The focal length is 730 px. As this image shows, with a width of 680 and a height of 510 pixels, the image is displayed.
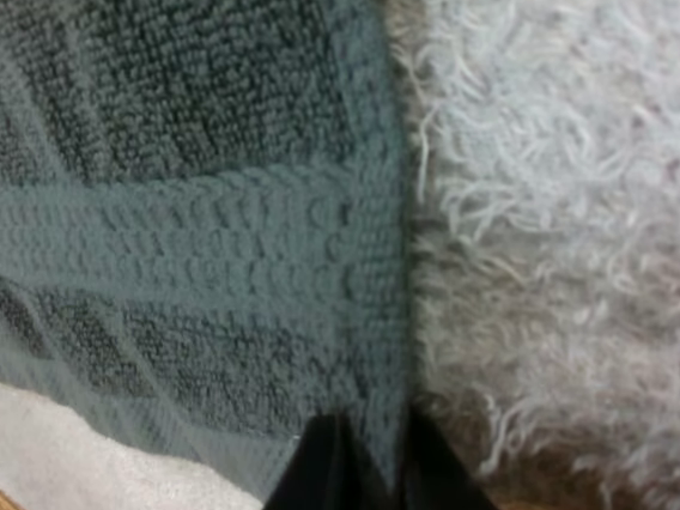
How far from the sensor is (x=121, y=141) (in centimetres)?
14.2

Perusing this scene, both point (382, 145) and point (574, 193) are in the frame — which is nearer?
point (574, 193)

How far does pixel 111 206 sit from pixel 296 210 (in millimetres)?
56

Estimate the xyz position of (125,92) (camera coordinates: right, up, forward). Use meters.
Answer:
(-0.039, 0.030, 0.133)

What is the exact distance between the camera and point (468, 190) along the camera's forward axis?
9.9 centimetres

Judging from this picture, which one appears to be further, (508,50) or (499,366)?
(499,366)

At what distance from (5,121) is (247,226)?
0.086m

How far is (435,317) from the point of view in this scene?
0.112 metres

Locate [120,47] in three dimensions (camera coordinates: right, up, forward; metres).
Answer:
(-0.038, 0.036, 0.128)

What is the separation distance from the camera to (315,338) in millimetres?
123

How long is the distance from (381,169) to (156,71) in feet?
0.154

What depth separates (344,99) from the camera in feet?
0.336

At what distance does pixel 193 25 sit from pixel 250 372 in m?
0.067

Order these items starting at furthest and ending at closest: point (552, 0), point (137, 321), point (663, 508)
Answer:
point (137, 321) → point (663, 508) → point (552, 0)

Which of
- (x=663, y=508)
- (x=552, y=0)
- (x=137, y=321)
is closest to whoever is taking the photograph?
(x=552, y=0)

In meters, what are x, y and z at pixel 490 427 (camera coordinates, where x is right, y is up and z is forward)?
(0.023, -0.027, 0.113)

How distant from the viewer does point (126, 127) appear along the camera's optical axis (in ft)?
0.454

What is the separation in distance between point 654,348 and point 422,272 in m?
0.039

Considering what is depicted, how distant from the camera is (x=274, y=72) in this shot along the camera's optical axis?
10.8cm

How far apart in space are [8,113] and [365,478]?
120mm

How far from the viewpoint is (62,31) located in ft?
0.454

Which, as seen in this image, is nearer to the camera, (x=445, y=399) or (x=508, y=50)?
(x=508, y=50)

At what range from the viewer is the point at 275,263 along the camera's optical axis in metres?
0.123
